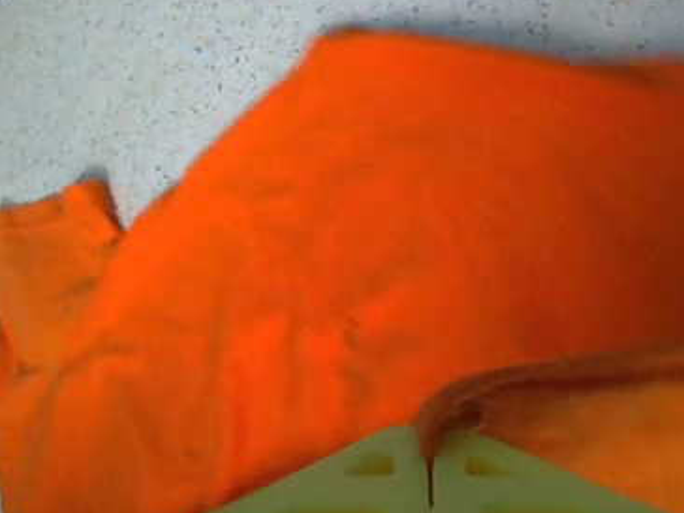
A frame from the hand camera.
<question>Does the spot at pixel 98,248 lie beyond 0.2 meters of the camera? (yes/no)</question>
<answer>yes</answer>
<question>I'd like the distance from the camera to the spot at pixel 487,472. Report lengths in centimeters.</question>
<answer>8.1 centimeters</answer>
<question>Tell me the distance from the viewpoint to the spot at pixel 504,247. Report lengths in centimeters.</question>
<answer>28.8 centimeters</answer>
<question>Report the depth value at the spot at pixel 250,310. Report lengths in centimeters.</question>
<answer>38.5 centimeters</answer>
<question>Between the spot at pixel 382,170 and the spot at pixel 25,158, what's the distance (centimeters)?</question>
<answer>36.0 centimeters</answer>
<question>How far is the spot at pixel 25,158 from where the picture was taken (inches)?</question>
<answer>22.8 inches</answer>
